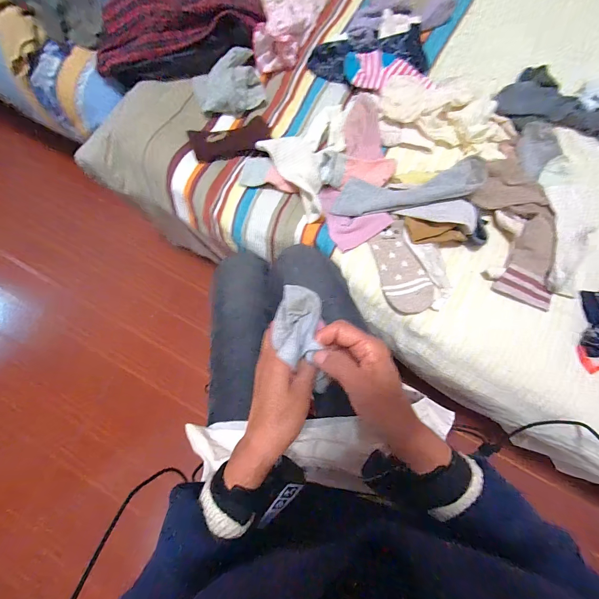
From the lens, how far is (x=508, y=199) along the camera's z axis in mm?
478

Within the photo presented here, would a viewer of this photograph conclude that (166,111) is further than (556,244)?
Yes

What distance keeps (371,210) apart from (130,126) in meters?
0.41

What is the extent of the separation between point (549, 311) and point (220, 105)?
62.4cm

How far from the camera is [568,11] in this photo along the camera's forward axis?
52.4 centimetres

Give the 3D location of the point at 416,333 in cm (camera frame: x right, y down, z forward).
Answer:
(18.1, 5.3, 47.3)

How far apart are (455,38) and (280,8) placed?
311mm

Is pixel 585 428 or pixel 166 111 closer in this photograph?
pixel 585 428

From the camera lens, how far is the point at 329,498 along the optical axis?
348 millimetres

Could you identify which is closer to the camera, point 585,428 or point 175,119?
point 585,428

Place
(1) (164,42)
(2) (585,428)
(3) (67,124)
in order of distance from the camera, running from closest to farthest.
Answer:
1. (2) (585,428)
2. (1) (164,42)
3. (3) (67,124)

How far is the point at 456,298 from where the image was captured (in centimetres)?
46.5

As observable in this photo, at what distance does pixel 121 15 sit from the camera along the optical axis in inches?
18.63

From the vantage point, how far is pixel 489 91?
1.671ft

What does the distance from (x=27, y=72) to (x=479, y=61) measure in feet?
2.73

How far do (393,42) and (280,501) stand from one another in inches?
26.56

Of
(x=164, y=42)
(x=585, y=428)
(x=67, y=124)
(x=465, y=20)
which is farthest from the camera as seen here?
(x=67, y=124)

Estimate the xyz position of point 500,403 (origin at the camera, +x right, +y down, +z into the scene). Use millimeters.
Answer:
(312, 161, 471)

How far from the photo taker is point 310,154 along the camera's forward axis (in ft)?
1.61

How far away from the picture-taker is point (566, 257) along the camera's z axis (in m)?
0.44

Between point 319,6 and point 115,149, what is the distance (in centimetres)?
43.5

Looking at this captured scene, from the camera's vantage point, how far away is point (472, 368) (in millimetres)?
469

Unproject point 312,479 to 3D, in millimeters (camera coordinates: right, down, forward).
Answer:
(15, 213, 360)
